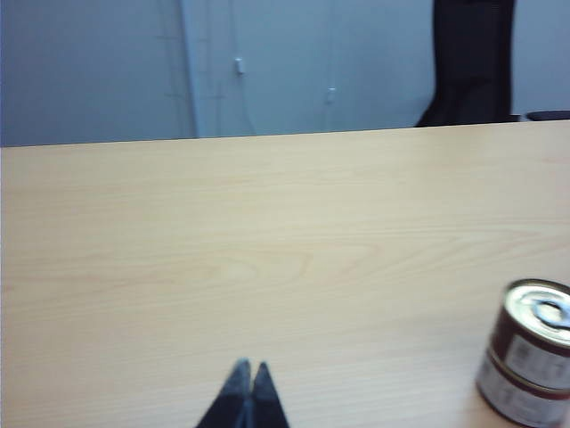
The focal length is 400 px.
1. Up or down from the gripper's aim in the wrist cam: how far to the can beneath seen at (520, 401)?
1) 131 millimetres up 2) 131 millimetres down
2) 131 millimetres down
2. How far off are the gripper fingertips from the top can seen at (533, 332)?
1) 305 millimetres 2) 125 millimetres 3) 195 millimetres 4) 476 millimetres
3) 195 millimetres
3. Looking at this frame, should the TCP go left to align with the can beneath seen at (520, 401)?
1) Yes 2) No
2) No
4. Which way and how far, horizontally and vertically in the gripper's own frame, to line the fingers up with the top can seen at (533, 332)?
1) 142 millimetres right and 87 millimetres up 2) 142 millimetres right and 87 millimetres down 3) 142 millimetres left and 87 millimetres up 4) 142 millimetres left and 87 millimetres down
2) 142 millimetres right and 87 millimetres down
